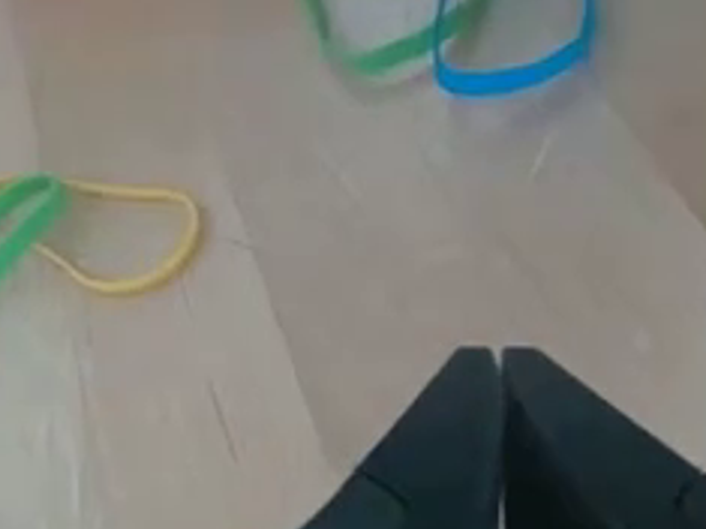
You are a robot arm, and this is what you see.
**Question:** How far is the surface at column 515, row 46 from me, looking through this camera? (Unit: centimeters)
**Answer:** 25.4

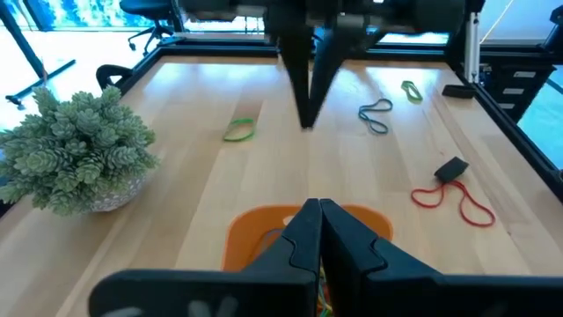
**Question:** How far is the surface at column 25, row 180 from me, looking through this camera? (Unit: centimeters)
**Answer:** 26.7

